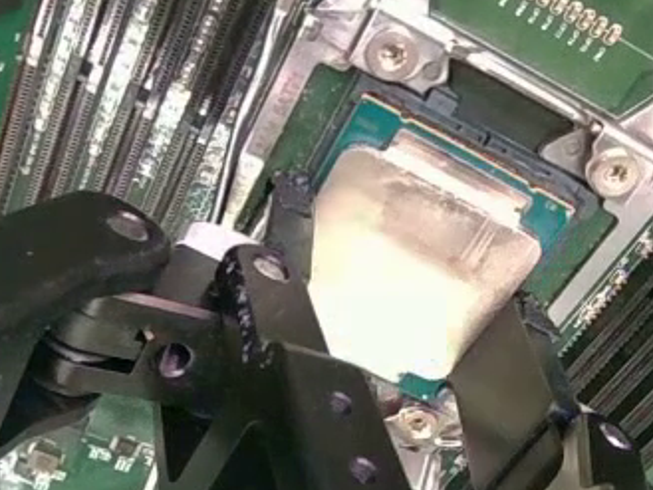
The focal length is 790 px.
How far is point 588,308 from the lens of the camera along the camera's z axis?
164mm

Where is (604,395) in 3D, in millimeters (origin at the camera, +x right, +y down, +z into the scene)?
(63, 34, 175)

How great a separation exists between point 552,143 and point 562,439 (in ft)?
0.176

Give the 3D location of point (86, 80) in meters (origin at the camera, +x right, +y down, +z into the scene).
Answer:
(-0.041, -0.028, 0.140)

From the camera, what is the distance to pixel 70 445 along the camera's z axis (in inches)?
7.40

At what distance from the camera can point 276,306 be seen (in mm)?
105

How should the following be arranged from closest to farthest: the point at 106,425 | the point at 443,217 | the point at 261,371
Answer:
the point at 261,371, the point at 443,217, the point at 106,425

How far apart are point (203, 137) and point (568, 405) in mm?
79

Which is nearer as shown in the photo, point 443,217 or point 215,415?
point 215,415

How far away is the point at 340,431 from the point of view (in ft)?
0.266

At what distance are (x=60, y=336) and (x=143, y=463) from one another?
10.2 centimetres

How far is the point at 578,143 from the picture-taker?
14.3cm

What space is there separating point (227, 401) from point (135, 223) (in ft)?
0.092

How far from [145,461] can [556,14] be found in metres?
0.135

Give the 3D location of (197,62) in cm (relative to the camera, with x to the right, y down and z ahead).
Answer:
(-2.2, -3.1, 13.9)

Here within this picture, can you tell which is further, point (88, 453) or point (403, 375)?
point (88, 453)

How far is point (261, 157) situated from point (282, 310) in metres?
0.049

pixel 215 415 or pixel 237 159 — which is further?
pixel 237 159

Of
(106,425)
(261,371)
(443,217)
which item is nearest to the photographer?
(261,371)

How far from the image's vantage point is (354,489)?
0.074m

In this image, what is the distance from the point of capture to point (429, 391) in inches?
6.40

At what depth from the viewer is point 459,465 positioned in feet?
0.616

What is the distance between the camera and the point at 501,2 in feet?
0.438
